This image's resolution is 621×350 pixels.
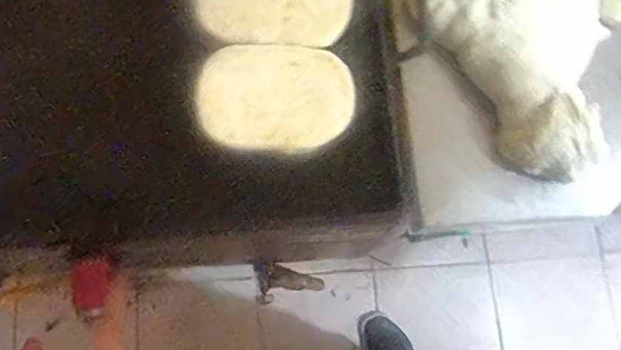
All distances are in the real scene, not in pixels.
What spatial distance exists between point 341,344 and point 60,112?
90.8cm

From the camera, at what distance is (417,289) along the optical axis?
145.4 cm

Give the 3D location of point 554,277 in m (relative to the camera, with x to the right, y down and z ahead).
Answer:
(0.651, 0.276, 1.482)

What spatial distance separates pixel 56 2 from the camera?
2.574 ft

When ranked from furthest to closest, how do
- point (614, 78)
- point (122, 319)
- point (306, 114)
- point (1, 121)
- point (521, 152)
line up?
point (122, 319)
point (1, 121)
point (614, 78)
point (521, 152)
point (306, 114)

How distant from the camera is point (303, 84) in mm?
570

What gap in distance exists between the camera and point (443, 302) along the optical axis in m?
1.460

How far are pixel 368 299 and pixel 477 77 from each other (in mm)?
896

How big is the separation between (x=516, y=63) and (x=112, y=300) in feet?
3.567

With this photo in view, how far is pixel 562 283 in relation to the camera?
1488mm

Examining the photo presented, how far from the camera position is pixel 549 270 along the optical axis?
1.490 metres

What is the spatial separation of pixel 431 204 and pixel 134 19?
1.729 ft

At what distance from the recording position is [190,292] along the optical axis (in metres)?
1.369

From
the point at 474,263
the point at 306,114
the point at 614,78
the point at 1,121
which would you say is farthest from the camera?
the point at 474,263

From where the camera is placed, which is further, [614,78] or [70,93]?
[70,93]

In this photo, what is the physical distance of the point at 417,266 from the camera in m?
1.465

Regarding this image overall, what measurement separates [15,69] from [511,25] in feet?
2.303

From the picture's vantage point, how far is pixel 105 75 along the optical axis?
852mm

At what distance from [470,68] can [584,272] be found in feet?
3.471

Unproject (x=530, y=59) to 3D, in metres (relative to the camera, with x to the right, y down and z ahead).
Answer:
(0.247, -0.130, 0.622)

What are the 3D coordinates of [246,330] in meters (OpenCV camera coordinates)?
(-0.166, 0.404, 1.395)

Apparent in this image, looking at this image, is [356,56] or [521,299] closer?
[356,56]

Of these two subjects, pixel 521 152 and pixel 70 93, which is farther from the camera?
pixel 70 93
